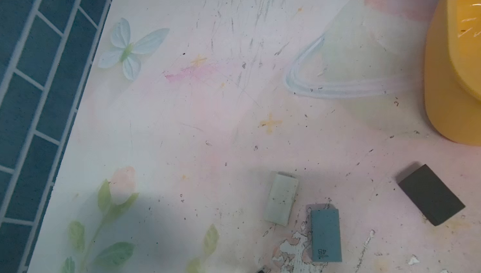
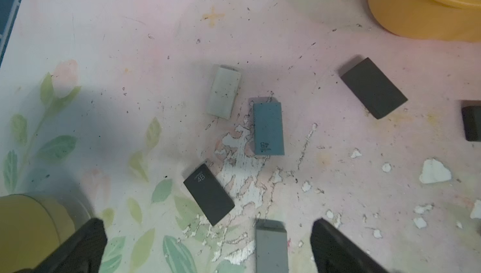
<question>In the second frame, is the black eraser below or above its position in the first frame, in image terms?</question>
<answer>above</answer>
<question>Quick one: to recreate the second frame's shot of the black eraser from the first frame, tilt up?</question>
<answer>no</answer>
